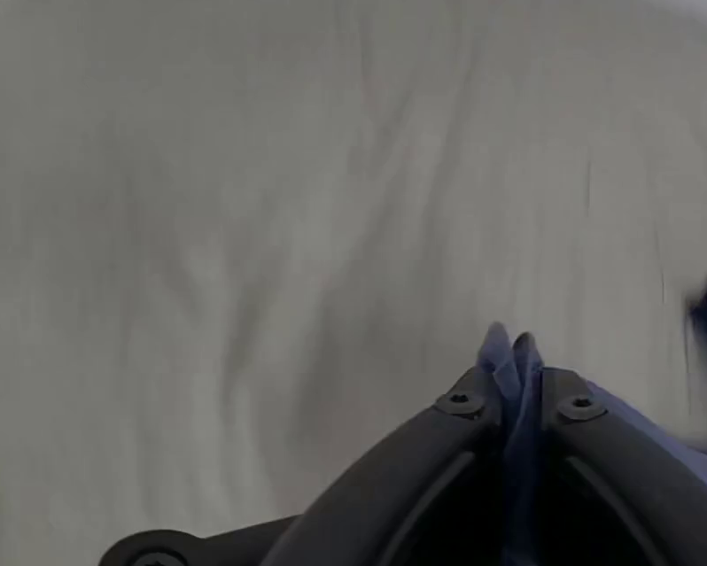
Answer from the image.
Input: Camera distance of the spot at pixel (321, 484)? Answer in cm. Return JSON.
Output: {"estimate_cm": 26.8}
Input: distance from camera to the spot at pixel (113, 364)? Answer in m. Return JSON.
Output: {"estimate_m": 0.293}
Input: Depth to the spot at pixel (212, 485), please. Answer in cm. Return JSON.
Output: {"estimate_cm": 26.3}
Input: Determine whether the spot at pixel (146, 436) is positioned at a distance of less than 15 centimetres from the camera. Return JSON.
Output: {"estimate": false}
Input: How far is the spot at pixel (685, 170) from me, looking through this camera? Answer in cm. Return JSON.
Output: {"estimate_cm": 42.6}
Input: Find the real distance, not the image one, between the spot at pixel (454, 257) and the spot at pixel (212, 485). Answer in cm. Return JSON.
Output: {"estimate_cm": 21.5}
